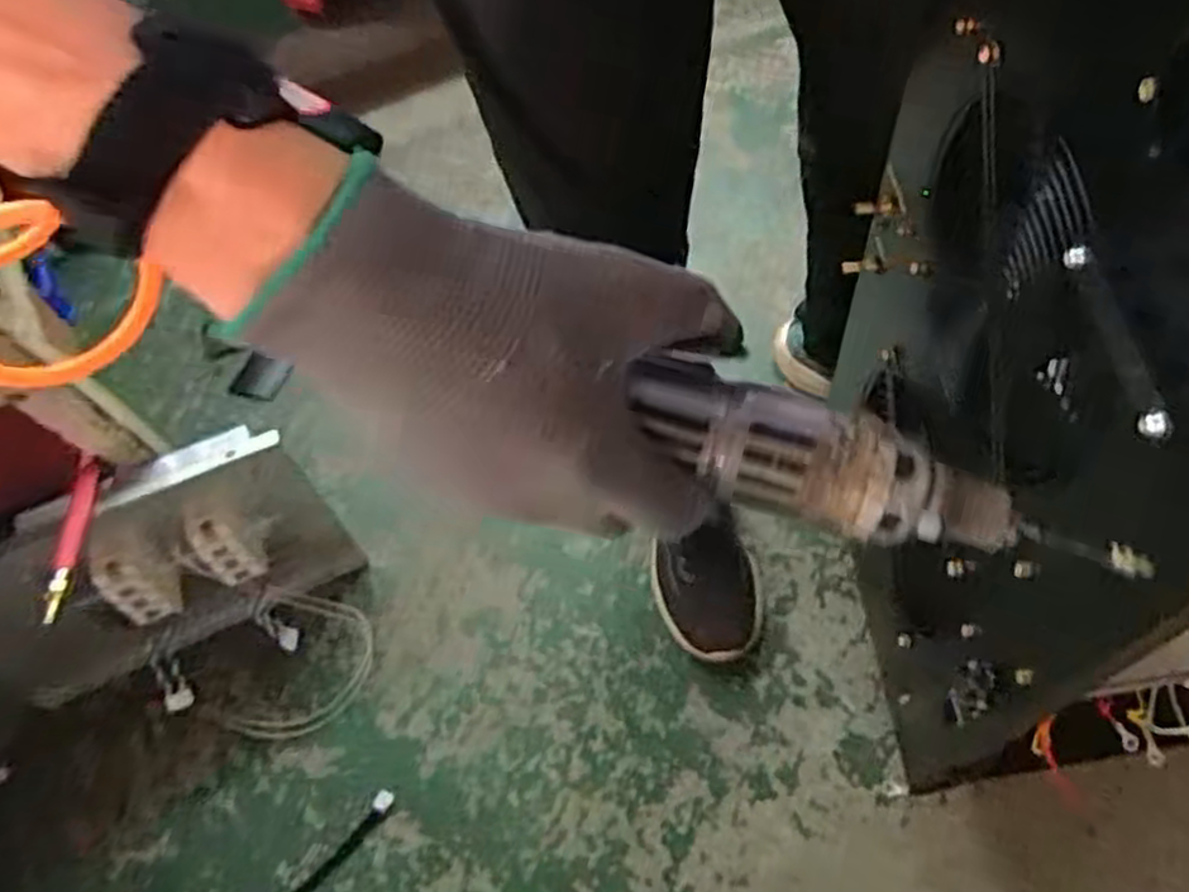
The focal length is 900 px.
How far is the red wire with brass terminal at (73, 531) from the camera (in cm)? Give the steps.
Opposite edges: (93, 458), (49, 624)
Real size ≈ 14.1 cm
Size in pixels = sqrt((93 - 49)^2 + (624 - 458)^2) = 172 px
Distance from the camera = focal length * real size / size in pixels = 900 * 14.1 / 172 = 73.8 cm
